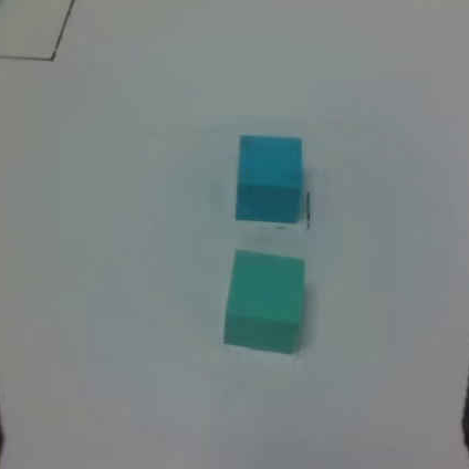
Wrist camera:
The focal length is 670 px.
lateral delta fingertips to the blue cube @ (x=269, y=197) Estimate: 5cm to the right.
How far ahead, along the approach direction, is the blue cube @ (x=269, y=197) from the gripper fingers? It's 29cm.
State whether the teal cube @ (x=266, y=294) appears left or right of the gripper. The teal cube @ (x=266, y=294)? right.
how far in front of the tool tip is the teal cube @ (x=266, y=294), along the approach Roughly 22cm ahead of the tips.
